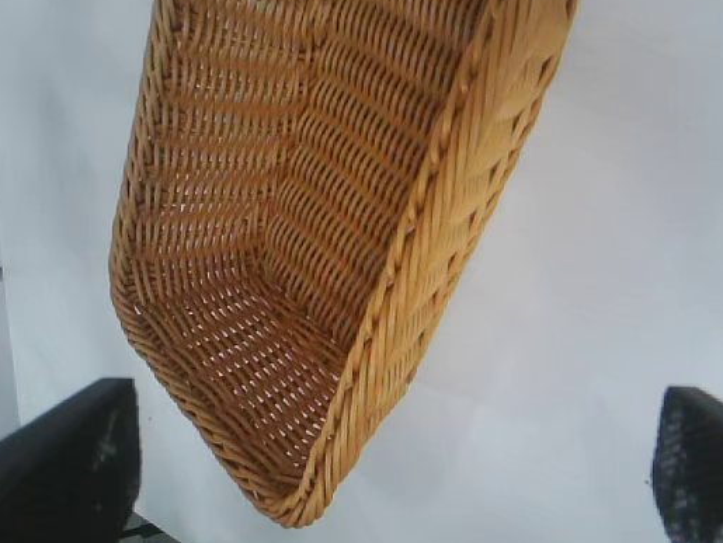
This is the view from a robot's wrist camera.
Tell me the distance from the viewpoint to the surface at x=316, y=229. I'd estimate 39.0 centimeters.
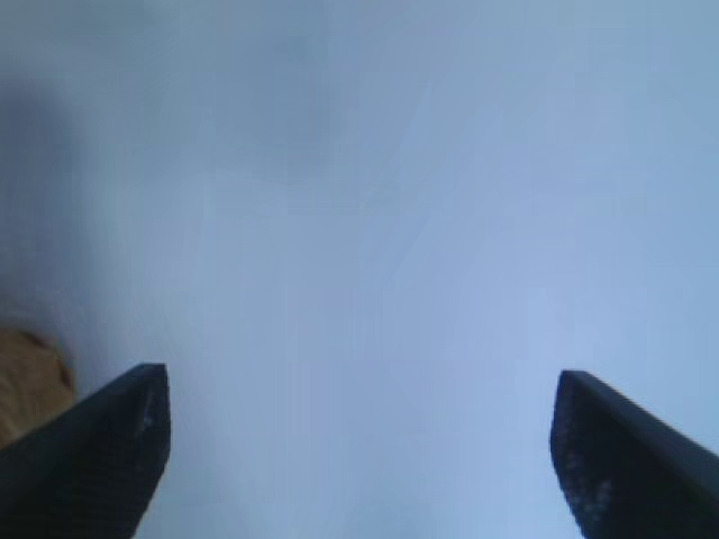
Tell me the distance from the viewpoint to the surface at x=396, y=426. I'd estimate 29.9 centimeters.
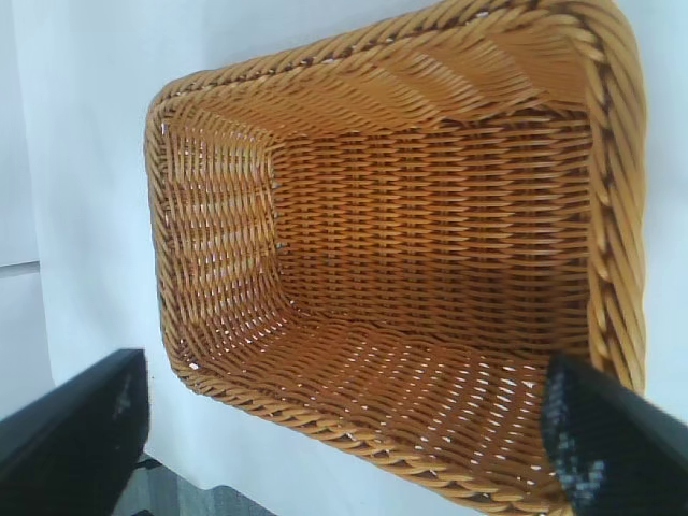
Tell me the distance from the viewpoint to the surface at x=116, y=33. I'd estimate 51.1 centimeters.
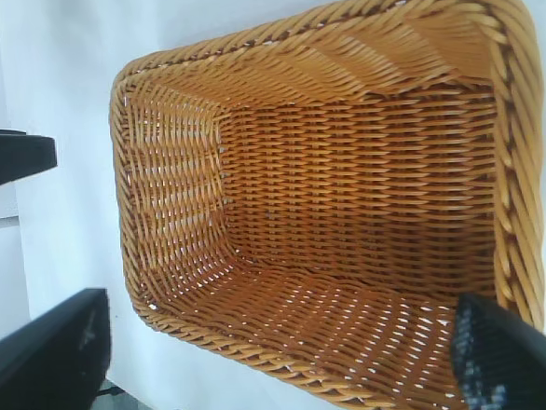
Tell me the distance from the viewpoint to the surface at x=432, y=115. I'd estimate 26.9 centimeters.
